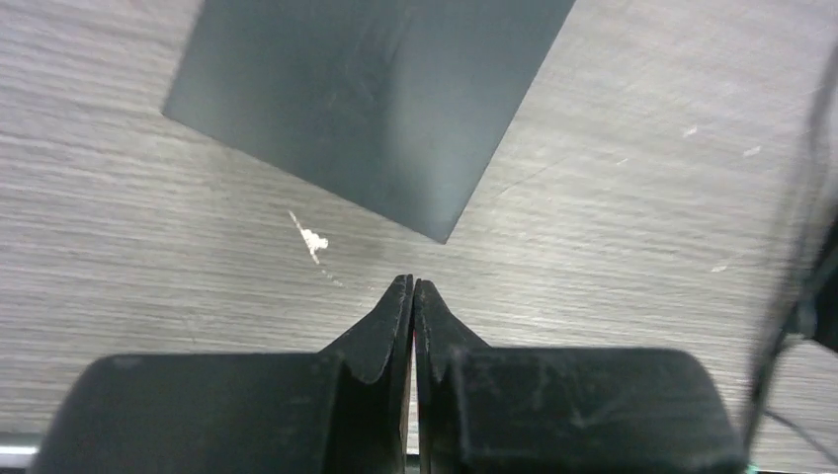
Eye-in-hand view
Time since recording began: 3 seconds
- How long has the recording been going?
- 3 seconds
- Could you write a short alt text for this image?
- A dark gripper points toward a flat, dark grey-green panel on a worn wood-grain surface.
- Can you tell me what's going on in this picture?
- A pair of dark gripper fingers sits at the bottom of the view, over a scuffed wood-grain surface with a flat dark panel ahead and a blurry black object with cables at the right.
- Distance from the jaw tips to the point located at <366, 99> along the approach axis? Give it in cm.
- around 6.2 cm
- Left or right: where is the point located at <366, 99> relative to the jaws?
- left
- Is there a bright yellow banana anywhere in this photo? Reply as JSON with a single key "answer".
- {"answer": "no"}
